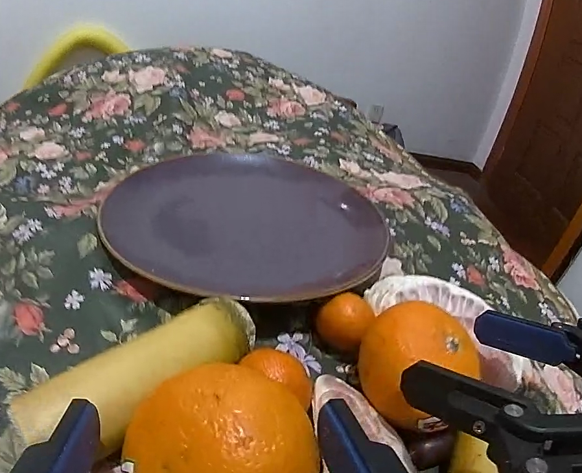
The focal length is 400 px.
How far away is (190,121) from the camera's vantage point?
1.571 feet

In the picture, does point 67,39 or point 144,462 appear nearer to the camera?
point 144,462

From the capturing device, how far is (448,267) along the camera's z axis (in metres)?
0.296

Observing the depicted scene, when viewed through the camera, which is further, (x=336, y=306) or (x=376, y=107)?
(x=376, y=107)

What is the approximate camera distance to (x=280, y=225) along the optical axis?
0.284 metres

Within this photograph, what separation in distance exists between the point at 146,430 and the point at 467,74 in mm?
2252

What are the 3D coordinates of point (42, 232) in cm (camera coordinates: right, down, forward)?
(-15.6, -0.8, 21.8)

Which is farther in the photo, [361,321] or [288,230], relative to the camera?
[288,230]

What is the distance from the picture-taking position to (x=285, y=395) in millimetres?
118

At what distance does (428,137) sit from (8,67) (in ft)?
6.500

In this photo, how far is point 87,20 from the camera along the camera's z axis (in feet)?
3.602

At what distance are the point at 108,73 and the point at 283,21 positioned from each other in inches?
42.96

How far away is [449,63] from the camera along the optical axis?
1788mm

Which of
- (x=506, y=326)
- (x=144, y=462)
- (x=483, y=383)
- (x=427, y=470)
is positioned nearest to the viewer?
(x=144, y=462)

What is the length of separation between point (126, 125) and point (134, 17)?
1011 mm

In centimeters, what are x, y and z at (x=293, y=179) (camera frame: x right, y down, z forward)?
(0.3, -4.7, 33.1)

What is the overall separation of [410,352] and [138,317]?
0.431 ft

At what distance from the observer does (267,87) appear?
608mm

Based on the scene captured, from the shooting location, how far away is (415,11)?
154.7 cm

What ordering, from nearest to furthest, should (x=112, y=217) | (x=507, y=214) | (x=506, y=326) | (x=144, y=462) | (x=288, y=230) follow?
(x=144, y=462), (x=506, y=326), (x=112, y=217), (x=288, y=230), (x=507, y=214)

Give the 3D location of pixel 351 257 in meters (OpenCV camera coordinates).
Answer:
(0.038, 0.012, 0.246)

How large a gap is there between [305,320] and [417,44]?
184.1 cm

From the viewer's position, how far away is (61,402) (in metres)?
0.111
